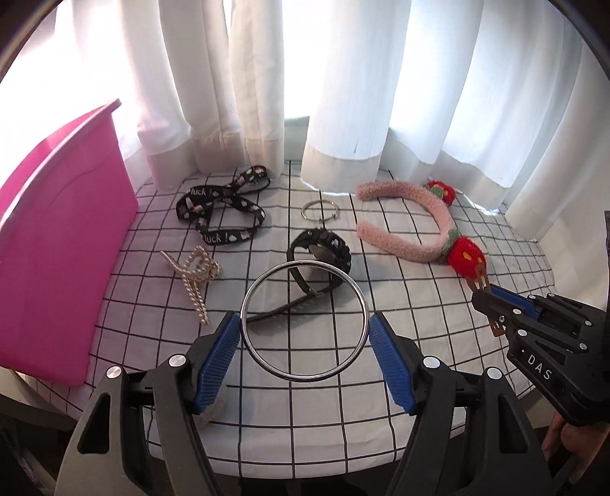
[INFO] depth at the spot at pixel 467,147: 32.3 cm
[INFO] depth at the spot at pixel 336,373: 11.2 cm
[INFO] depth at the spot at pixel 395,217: 33.8 cm
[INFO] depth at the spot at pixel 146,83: 20.1 cm
